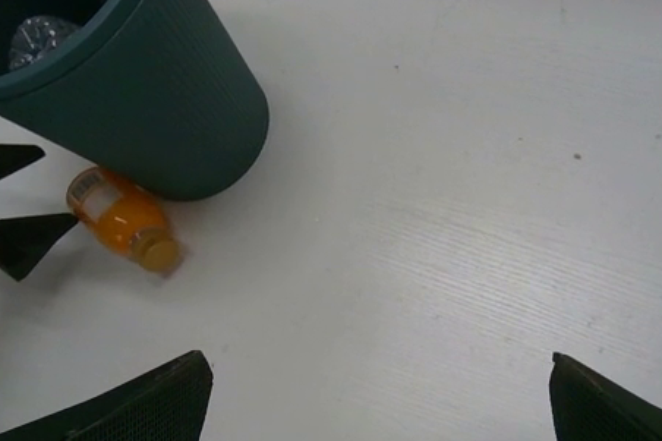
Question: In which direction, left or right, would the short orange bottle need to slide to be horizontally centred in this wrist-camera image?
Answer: right

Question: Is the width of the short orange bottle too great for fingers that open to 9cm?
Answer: no

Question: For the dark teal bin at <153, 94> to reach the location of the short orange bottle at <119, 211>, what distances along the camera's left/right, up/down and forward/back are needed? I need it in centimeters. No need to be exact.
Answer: left: 9cm / down: 7cm / forward: 12cm

